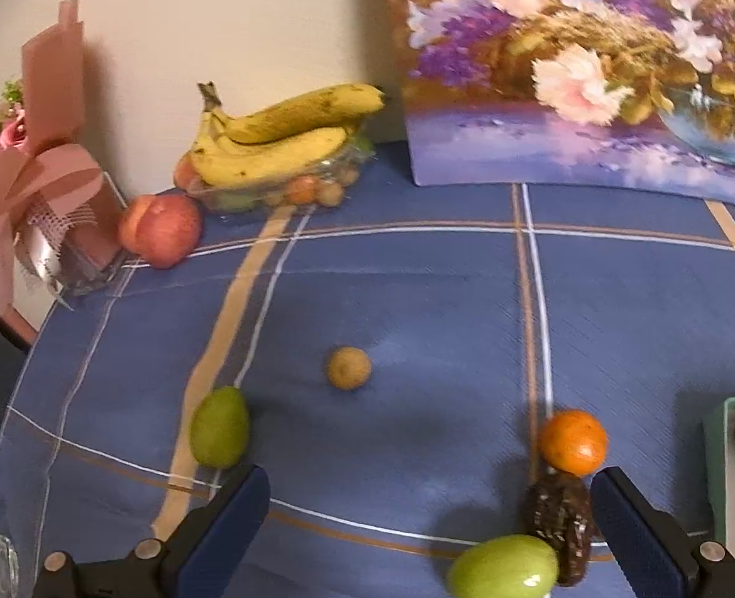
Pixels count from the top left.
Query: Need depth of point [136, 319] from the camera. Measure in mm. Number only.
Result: 347
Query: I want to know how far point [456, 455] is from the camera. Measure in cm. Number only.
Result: 19.2
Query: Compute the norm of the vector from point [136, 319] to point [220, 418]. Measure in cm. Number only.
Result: 21.0
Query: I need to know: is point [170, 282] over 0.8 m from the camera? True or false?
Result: False
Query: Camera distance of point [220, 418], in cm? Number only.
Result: 21.1
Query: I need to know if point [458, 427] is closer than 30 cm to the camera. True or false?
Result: True
